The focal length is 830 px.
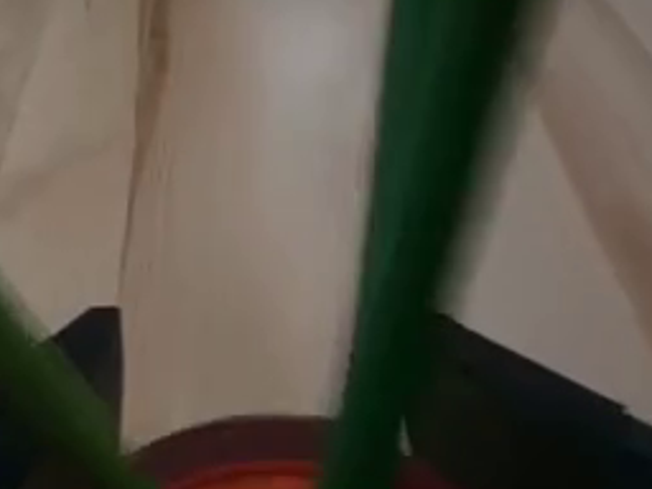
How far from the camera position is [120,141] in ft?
0.906

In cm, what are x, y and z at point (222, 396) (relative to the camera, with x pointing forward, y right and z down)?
(20.0, -2.5, 3.6)

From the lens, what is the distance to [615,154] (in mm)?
267

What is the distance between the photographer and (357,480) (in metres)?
0.075

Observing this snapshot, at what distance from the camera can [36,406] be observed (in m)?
0.066

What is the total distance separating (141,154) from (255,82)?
0.055 meters

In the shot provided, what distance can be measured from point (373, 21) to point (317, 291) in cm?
14.9

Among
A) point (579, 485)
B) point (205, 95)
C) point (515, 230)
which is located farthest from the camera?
point (205, 95)

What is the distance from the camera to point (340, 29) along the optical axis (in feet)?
1.077

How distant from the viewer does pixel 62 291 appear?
0.225m

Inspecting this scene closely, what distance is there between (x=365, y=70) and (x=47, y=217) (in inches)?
5.07

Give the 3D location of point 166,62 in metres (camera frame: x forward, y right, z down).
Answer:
(0.314, -0.062, -0.071)

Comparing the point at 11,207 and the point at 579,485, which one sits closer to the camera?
the point at 579,485

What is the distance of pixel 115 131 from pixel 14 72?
0.066 metres

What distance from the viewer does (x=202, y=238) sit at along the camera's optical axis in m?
0.241

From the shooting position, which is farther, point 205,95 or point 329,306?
point 205,95

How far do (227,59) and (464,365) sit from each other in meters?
0.243

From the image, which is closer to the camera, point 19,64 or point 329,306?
point 329,306

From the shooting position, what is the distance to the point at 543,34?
1.056 ft

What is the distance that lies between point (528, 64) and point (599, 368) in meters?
0.136

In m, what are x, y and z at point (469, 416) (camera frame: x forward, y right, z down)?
(0.089, 0.014, 0.018)

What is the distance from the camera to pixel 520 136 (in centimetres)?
27.5

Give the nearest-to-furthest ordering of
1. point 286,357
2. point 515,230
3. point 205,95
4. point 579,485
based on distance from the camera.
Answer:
point 579,485 < point 286,357 < point 515,230 < point 205,95
